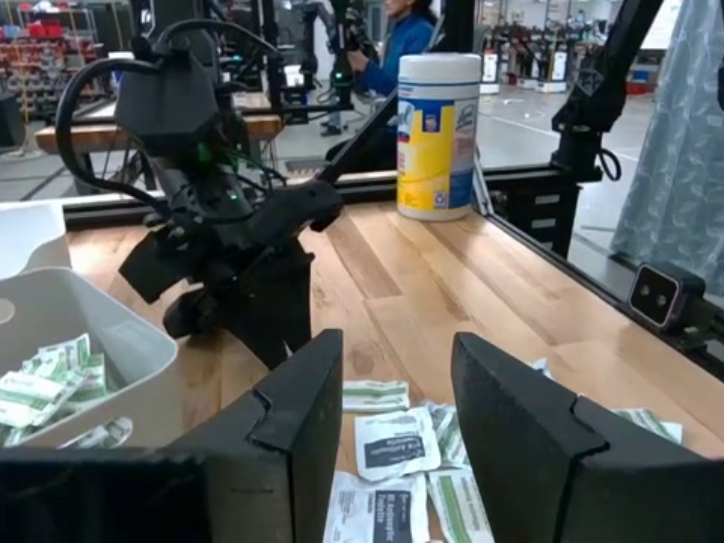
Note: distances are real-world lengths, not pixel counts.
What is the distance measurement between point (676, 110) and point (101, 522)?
2.11 metres

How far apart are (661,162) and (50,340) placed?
2041 mm

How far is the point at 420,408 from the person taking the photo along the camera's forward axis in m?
0.32

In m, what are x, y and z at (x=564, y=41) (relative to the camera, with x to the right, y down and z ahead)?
(1.744, -1.979, 4.203)

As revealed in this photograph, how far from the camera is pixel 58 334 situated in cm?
37.2

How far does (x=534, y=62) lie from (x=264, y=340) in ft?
15.20

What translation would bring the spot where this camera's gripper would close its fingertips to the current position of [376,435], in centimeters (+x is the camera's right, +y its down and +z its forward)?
(-0.1, 8.1, 19.1)

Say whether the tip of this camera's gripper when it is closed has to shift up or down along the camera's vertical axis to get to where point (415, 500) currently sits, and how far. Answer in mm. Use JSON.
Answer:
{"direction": "down", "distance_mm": 101}

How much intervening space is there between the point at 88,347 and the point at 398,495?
0.24 m

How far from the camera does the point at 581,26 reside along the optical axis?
416.3cm

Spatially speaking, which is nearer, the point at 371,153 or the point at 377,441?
the point at 377,441

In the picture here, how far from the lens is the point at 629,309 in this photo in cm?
41.4

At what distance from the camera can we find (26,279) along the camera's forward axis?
1.178 ft

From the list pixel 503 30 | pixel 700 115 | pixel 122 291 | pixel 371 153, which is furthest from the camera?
pixel 503 30

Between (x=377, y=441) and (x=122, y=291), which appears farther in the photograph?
(x=122, y=291)

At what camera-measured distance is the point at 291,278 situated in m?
0.34

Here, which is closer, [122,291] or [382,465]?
[382,465]

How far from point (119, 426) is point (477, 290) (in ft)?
1.09

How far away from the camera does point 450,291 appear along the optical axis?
18.45 inches

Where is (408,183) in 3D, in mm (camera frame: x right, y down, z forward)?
(60, -115, 641)

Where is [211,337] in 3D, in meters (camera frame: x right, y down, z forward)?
(-0.128, 0.056, 0.414)

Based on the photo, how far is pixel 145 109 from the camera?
0.957ft

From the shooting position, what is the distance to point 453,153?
0.61 meters

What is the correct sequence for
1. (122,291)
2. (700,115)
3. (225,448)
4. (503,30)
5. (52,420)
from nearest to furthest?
(225,448)
(52,420)
(122,291)
(700,115)
(503,30)

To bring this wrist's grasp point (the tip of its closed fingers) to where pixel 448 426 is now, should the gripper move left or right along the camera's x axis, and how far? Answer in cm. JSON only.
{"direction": "right", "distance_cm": 4.4}

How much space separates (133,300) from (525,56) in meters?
4.57

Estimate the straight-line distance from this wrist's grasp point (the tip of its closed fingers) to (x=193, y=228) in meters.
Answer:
0.25
